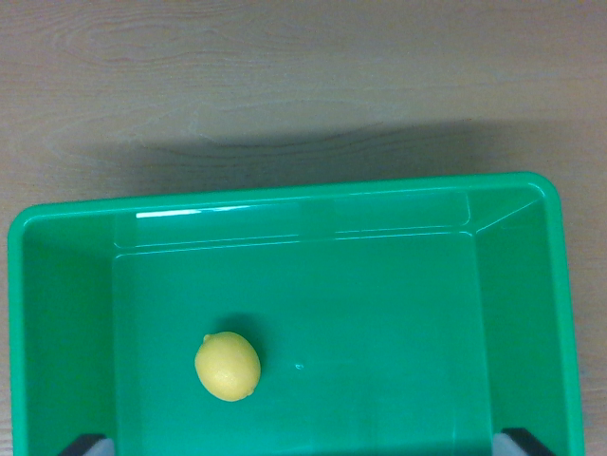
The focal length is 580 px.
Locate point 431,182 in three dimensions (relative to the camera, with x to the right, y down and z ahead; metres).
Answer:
(0.089, -0.037, 0.419)

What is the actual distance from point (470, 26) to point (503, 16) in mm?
32

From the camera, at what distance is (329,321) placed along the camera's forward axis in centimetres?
54.0

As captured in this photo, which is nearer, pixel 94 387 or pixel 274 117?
pixel 94 387

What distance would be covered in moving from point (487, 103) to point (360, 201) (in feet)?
0.662

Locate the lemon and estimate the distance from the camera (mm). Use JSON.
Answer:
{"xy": [228, 367], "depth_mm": 488}

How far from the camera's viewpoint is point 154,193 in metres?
0.562

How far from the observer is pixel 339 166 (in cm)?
55.6

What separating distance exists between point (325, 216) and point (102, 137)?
24.4cm

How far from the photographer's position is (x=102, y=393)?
0.522 m

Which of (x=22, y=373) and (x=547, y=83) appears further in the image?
(x=547, y=83)

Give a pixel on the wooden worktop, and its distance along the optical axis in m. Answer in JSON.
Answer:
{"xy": [303, 76], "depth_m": 0.562}

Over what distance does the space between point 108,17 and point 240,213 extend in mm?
269

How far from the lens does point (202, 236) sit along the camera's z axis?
53.0 cm

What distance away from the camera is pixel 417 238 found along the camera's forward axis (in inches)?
21.33

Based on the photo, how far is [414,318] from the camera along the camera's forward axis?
0.538 m

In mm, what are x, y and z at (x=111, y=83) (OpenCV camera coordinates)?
(-191, -147, 569)

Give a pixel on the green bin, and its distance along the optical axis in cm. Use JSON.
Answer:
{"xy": [285, 195], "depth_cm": 42.2}

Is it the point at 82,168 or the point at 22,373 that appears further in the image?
the point at 82,168

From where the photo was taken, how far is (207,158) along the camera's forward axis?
0.562 m
